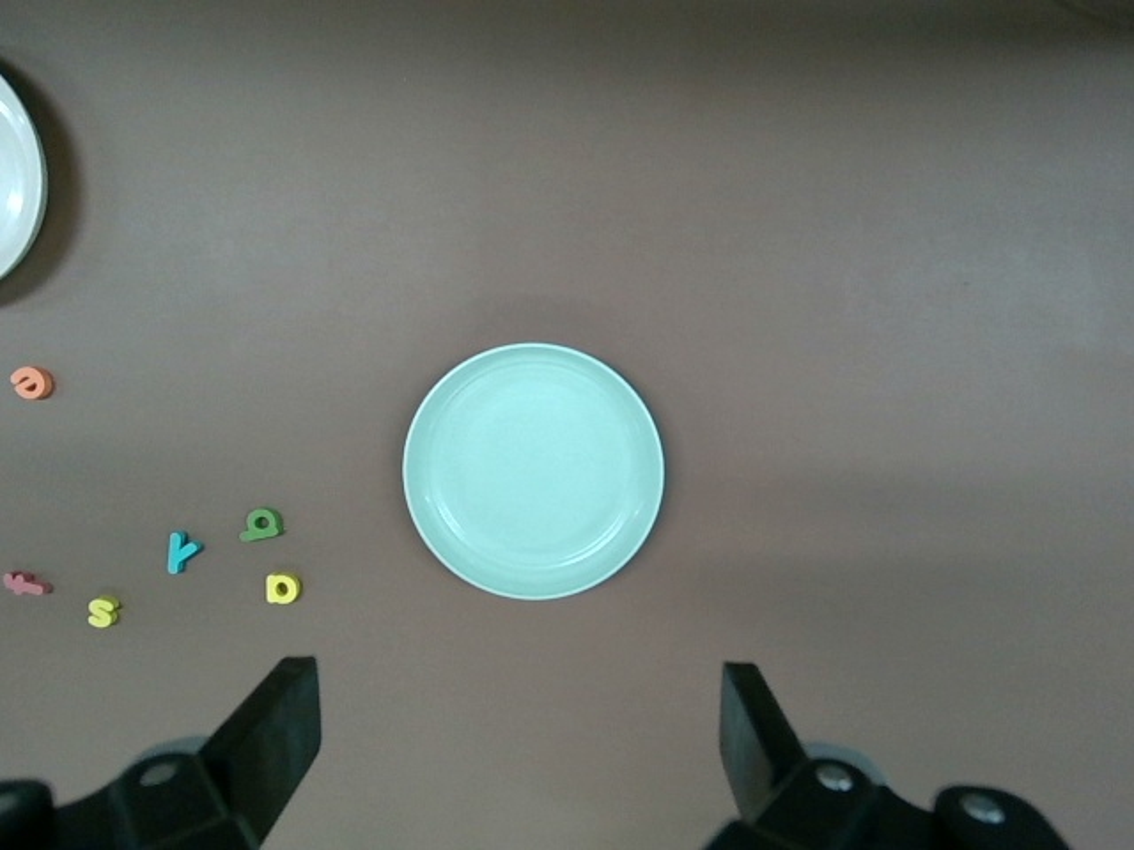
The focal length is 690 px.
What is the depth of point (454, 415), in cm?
53.1
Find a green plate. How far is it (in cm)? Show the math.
Position in the image: (534, 471)
Edge pixels: (403, 471), (665, 471)
Apparent size = 665 - 403 = 262 px
Physical size ≈ 20.0 cm
Depth = focal length * physical size / apparent size = 690 * 20.0 / 262 = 52.7 cm
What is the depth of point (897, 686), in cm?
56.3
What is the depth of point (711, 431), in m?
0.539
